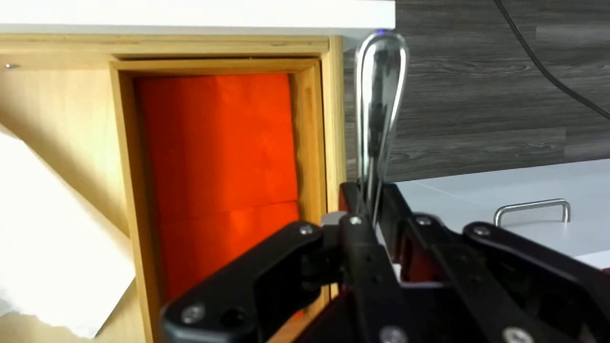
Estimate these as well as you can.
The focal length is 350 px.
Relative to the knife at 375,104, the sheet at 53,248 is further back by 15.8 cm.
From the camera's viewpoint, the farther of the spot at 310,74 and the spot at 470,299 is the spot at 310,74.
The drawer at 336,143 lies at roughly 28.3 cm from the camera.
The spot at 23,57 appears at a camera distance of 24.4 cm.
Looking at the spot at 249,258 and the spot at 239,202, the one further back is the spot at 239,202.
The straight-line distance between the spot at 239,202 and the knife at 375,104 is 22.4 cm.
